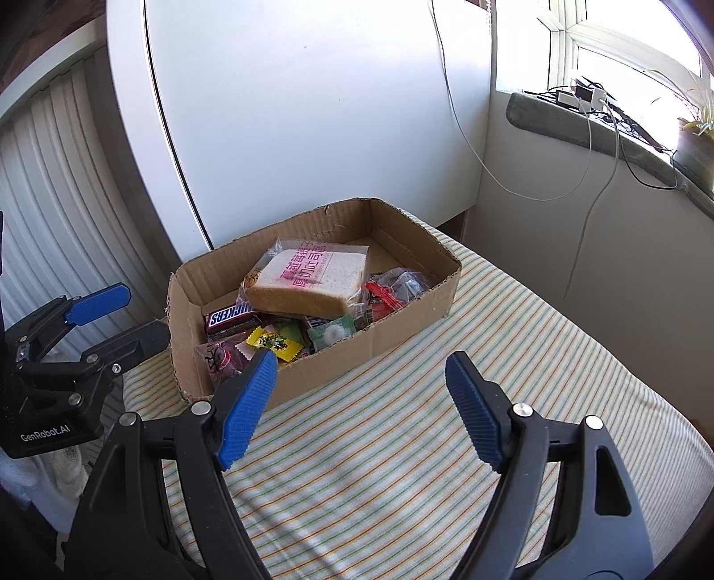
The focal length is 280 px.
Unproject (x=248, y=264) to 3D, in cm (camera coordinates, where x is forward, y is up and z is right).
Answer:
(29.7, 2.1, -12.6)

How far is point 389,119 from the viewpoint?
357 millimetres

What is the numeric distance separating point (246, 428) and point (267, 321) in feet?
0.62

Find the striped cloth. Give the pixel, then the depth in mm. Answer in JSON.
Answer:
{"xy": [401, 446], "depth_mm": 182}

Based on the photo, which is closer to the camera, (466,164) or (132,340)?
(132,340)

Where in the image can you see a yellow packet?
(272, 341)

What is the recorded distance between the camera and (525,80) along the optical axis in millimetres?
494

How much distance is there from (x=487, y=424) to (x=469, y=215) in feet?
2.36

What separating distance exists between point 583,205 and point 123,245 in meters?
0.84

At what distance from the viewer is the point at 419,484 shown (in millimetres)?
159

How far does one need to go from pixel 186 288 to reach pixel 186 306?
2.1 centimetres

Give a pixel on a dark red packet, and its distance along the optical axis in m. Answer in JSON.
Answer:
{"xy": [221, 355], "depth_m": 0.199}

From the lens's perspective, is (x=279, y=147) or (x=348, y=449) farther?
(x=279, y=147)

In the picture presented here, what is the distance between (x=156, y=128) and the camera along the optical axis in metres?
0.18

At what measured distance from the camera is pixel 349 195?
0.40m

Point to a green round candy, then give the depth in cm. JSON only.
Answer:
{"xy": [332, 333], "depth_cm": 21.7}

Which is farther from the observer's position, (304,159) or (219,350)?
(304,159)

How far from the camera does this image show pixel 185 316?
0.24 metres

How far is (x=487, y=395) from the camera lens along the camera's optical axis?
0.08 m

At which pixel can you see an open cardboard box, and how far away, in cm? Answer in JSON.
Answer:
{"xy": [401, 321], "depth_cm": 21.4}

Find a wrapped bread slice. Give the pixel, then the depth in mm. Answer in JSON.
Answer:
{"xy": [312, 277], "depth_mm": 239}

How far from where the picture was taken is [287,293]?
0.24 meters

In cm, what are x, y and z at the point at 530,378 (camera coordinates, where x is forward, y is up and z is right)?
(20.6, -8.8, 15.9)
